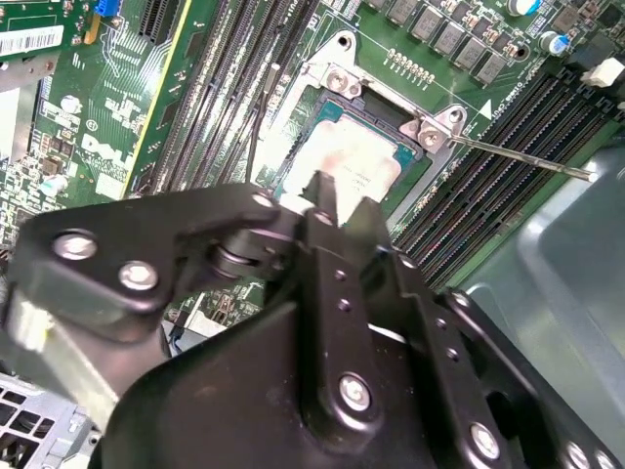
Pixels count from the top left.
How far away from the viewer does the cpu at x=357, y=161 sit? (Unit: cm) 17.0
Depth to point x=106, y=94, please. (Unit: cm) 17.1
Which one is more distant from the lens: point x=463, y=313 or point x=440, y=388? point x=463, y=313
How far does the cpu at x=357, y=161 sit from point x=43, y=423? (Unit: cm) 23.6
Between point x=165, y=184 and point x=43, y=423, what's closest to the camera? point x=165, y=184
